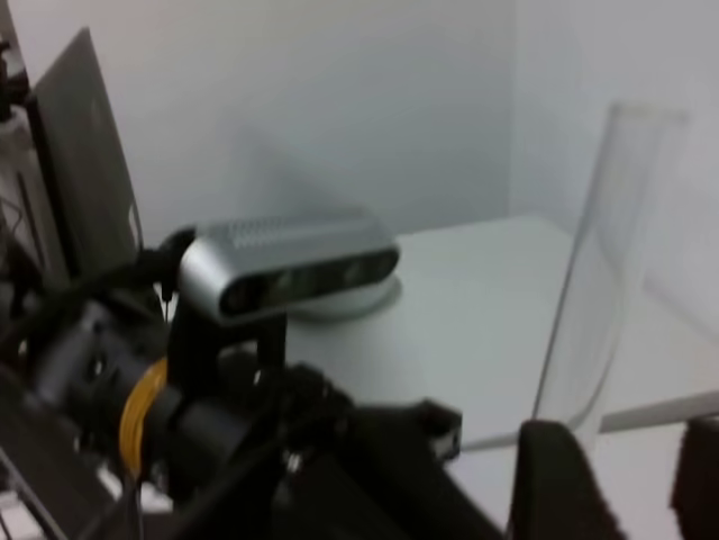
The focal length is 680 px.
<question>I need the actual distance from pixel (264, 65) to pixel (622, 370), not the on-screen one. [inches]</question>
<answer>26.9 inches</answer>
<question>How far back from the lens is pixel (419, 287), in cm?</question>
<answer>91.7 centimetres</answer>
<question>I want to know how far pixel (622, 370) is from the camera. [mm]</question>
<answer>770 millimetres</answer>
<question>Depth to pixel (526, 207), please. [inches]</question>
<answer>46.6 inches</answer>
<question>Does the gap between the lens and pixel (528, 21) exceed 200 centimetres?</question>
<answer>No</answer>
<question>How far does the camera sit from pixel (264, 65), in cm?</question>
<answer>106.2 centimetres</answer>
